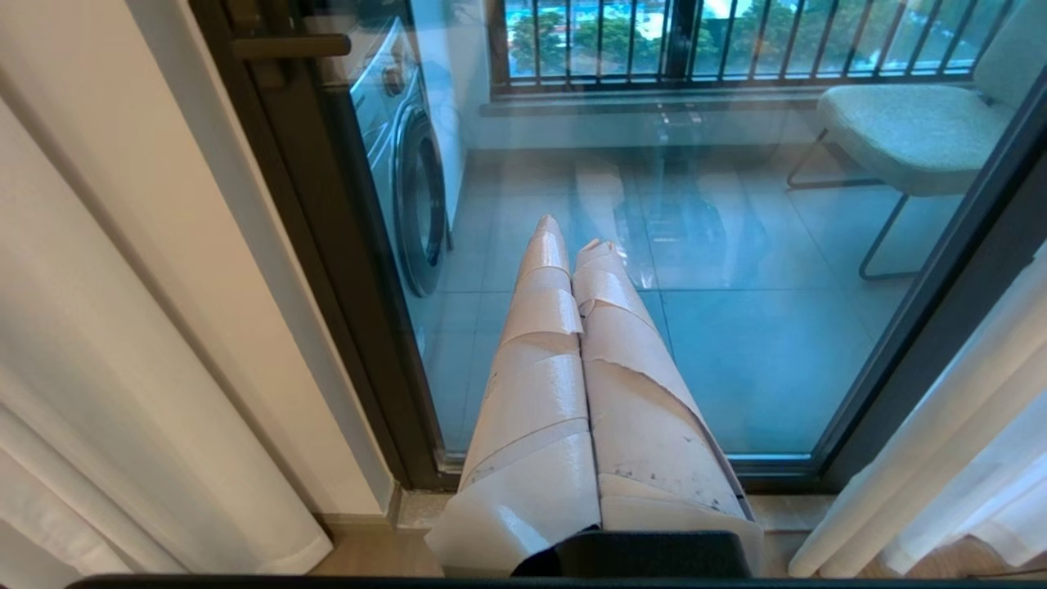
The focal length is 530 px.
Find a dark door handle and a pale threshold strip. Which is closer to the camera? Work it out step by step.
Dark door handle: at (291, 47), depth ≈ 51.9 cm
Pale threshold strip: at (413, 507), depth ≈ 122.3 cm
Depths: 51.9 < 122.3
Closer to the camera: dark door handle
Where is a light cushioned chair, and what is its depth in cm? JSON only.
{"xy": [907, 131], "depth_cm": 64.8}
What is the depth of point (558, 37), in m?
0.595
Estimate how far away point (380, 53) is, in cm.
61.3
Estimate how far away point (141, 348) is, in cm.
68.3
